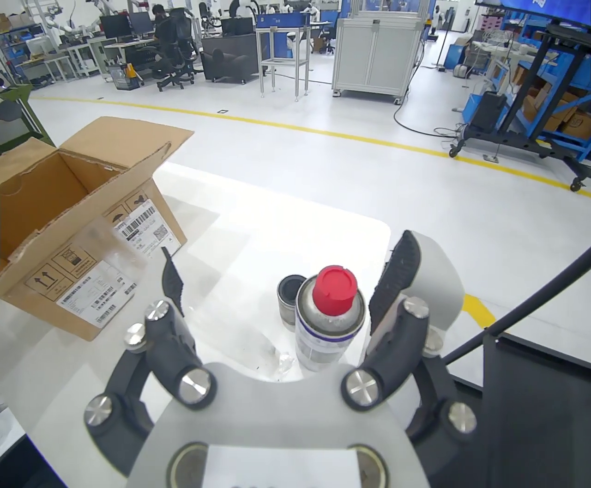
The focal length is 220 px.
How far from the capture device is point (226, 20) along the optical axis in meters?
3.37

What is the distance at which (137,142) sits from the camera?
39.7cm

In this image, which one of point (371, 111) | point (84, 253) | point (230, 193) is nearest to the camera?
point (84, 253)

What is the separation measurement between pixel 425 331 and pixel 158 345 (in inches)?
3.41

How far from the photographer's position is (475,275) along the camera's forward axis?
1.07 m

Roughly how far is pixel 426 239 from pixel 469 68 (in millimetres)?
5886

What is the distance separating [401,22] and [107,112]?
4.09 meters

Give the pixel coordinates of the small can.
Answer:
[289,298]

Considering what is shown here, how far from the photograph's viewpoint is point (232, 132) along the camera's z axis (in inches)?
93.54

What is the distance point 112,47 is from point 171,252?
5.72 m

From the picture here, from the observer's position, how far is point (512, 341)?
0.47 meters

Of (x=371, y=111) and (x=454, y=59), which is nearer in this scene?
(x=371, y=111)

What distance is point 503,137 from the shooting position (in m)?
1.73

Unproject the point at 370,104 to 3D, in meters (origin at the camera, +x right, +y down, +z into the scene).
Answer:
(1.124, -1.716, 2.806)

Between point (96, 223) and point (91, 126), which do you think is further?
point (91, 126)

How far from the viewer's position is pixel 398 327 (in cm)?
7.1

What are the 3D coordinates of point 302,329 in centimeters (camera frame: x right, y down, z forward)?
(1.6, 8.8, 20.0)

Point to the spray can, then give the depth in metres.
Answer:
(327, 319), 0.180 metres

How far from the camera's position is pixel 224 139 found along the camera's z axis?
7.419ft
